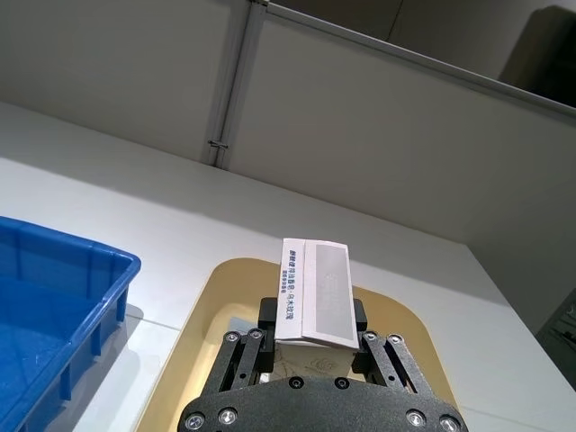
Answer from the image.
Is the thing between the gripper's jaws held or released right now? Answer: Held
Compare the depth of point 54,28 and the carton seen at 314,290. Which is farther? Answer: point 54,28
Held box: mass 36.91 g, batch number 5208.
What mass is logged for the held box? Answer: The held box's logged mass is 36.91 g.
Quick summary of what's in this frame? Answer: A gripper is holding a small, mostly white box with printed text over a tan bin, with a blue bin to the left on a white surface.
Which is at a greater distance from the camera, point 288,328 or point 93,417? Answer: point 93,417
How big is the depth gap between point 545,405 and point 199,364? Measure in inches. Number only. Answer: 3.7
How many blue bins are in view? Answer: One
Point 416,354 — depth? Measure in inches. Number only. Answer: 15.2
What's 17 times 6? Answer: 17 times 6 is 102.
